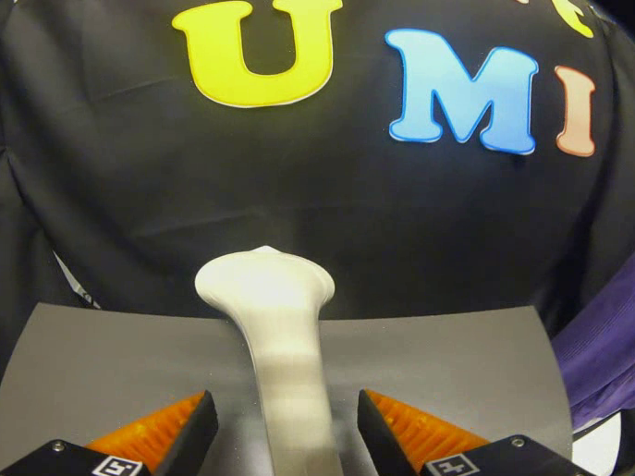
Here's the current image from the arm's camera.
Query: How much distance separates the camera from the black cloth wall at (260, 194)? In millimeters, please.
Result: 664 millimeters
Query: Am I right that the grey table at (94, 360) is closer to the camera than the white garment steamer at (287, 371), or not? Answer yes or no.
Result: no
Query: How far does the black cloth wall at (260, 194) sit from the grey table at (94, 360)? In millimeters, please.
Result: 530 millimeters
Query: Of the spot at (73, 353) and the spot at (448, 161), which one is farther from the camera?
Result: the spot at (448, 161)
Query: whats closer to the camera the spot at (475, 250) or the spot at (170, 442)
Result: the spot at (170, 442)
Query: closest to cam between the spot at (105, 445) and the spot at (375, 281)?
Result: the spot at (105, 445)
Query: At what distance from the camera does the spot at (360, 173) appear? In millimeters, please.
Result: 672 millimeters
